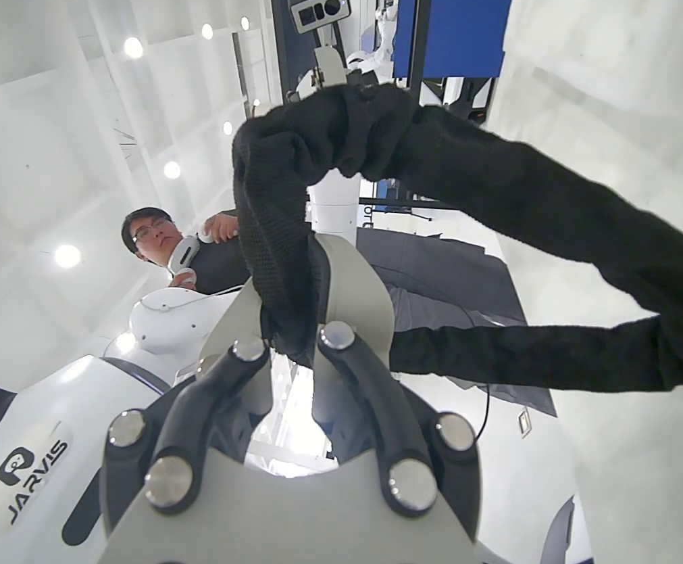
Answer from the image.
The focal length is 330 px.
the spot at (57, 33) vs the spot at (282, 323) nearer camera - The spot at (282, 323).
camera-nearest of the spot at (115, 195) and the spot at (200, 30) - The spot at (115, 195).
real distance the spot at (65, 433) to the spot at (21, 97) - 4.31 m.
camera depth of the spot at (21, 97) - 2.66 m.
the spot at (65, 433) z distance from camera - 0.29 m.
